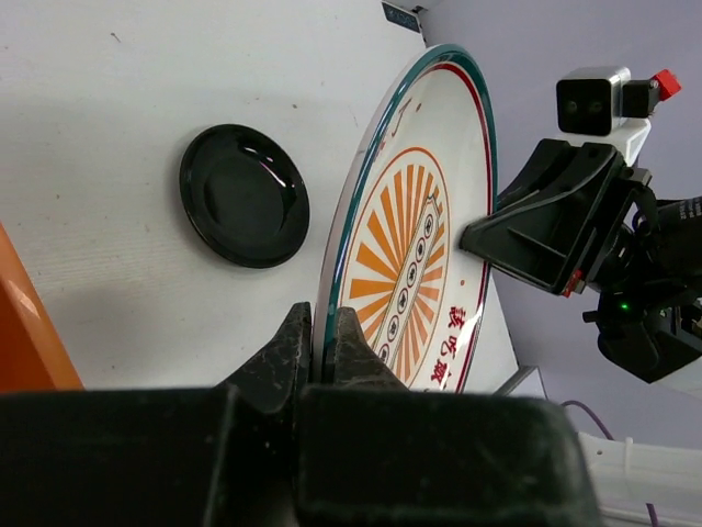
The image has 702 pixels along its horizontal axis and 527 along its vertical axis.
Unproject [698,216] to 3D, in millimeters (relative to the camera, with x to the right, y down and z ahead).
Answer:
(246, -35, 295)

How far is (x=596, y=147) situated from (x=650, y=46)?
53.6 centimetres

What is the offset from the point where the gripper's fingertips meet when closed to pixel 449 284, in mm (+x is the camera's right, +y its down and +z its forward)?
(68, -7, 105)

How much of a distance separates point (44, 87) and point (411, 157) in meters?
0.323

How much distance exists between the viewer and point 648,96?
0.915ft

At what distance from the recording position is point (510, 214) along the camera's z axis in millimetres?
260

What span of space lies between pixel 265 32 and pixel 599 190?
16.88 inches

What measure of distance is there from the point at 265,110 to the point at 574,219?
1.167 ft

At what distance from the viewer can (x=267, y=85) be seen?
0.504 meters

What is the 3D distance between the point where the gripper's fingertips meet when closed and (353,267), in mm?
19

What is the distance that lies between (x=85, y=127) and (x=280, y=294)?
0.231 m

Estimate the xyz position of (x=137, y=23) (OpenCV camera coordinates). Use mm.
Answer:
(-194, -231, 403)

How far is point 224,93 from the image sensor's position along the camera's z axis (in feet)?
1.504

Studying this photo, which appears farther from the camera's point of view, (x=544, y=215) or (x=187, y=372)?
(x=187, y=372)

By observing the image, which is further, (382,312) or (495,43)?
(495,43)

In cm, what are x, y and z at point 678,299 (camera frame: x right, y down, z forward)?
(25.7, 2.4, 32.6)

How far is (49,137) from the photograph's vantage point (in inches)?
13.09

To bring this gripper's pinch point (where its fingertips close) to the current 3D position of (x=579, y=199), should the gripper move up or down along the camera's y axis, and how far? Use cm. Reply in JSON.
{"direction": "up", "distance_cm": 6.1}

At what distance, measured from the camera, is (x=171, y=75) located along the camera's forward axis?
1.370ft

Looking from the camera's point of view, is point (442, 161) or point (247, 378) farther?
point (442, 161)

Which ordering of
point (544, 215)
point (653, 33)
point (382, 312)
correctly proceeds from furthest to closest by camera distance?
point (653, 33) → point (544, 215) → point (382, 312)

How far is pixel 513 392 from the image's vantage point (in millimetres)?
768

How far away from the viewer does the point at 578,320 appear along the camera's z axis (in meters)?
0.782

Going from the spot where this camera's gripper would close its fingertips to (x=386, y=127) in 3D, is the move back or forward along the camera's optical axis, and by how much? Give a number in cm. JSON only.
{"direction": "back", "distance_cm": 2.5}

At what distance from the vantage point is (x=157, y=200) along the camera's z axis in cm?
38.4

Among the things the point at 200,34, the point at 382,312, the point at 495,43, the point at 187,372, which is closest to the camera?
the point at 382,312

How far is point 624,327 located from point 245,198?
36.2 centimetres
